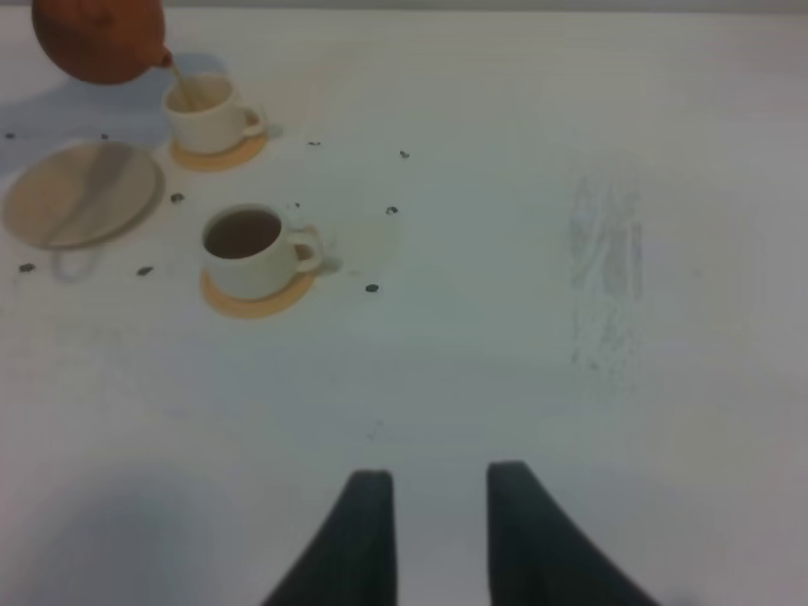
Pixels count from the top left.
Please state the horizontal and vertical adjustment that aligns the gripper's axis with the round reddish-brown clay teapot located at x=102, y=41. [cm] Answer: left by 17.3 centimetres / up by 4.0 centimetres
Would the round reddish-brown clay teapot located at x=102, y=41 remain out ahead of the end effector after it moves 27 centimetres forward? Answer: yes
